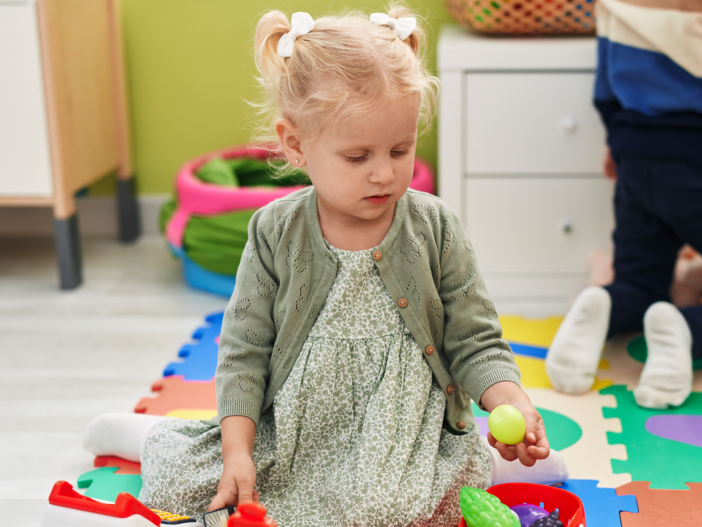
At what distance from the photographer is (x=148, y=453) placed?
0.91 meters

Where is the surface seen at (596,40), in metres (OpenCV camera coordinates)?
(0.41, -0.38, 1.46)

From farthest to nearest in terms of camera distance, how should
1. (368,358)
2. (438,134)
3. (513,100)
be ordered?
(438,134) > (513,100) > (368,358)

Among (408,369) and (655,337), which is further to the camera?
(655,337)

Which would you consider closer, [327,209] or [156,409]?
[327,209]

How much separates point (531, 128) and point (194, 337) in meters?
0.69

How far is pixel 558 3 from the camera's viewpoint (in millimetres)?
1537

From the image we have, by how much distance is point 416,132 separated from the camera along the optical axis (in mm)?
826

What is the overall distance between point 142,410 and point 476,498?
531 millimetres

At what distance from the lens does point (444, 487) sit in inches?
32.5

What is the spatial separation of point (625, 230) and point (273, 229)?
718 millimetres

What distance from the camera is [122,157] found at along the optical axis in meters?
1.99

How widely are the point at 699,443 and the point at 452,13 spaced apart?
40.2 inches

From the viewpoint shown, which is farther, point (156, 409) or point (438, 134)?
point (438, 134)

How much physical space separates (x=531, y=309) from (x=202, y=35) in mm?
985

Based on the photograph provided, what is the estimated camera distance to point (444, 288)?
2.94 ft

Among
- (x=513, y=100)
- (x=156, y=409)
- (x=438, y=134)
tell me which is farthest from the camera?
(x=438, y=134)

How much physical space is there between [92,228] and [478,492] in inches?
60.5

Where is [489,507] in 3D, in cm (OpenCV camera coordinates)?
(13, 22, 79)

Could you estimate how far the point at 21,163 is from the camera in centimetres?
161

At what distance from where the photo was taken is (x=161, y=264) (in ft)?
6.15

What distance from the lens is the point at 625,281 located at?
1.37m

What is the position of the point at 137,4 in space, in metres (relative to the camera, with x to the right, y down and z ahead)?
(-0.48, -0.59, 1.96)
